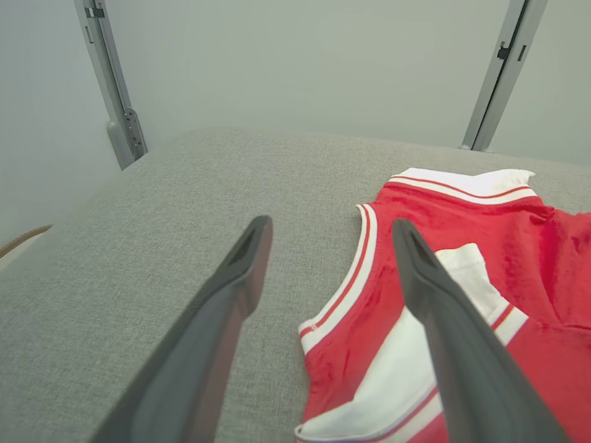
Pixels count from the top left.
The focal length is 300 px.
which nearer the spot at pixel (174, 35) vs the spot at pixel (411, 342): The spot at pixel (411, 342)
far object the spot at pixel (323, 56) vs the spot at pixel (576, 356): The spot at pixel (323, 56)
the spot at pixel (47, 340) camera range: 21.2 cm
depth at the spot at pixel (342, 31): 68.2 cm
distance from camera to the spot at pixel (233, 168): 38.4 cm
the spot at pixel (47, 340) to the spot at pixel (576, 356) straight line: 34.4 cm
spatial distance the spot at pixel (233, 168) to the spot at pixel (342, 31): 52.1 cm
